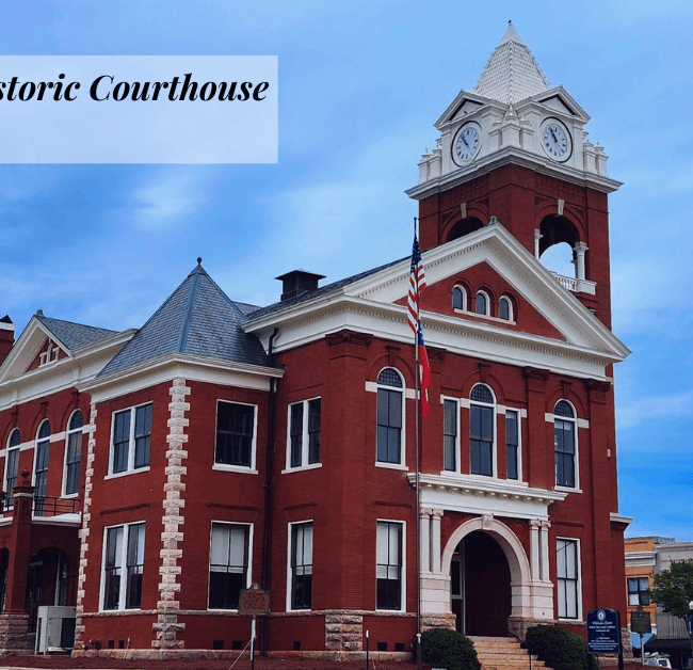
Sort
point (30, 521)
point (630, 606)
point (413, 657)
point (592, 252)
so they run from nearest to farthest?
point (413, 657), point (30, 521), point (592, 252), point (630, 606)

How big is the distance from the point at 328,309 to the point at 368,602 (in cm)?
875

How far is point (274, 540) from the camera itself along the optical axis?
125ft

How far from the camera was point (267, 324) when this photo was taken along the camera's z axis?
1565 inches

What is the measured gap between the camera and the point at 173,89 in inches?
1121

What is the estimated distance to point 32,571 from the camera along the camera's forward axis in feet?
151

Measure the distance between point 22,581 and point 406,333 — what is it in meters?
15.6

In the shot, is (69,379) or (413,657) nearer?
(413,657)

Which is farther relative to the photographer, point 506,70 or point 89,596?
point 506,70

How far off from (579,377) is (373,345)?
8.99 metres

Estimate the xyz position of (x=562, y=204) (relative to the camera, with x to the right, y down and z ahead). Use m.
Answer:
(9.19, -5.56, 52.22)

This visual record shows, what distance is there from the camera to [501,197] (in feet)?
166

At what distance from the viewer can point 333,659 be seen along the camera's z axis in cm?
3447

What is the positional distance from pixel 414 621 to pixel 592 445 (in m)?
10.1

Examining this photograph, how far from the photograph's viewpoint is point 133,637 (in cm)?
3634

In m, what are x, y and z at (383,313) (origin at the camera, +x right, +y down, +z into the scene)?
(1.13, -0.67, 37.56)

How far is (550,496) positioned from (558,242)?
18.5 metres

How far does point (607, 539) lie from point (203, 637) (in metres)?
14.5

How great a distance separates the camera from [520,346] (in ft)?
134

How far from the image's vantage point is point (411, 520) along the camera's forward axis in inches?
1454

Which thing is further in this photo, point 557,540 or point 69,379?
point 69,379

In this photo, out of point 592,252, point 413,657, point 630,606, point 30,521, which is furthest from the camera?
point 630,606

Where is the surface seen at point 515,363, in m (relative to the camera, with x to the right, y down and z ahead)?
(5.60, 0.94, 40.69)
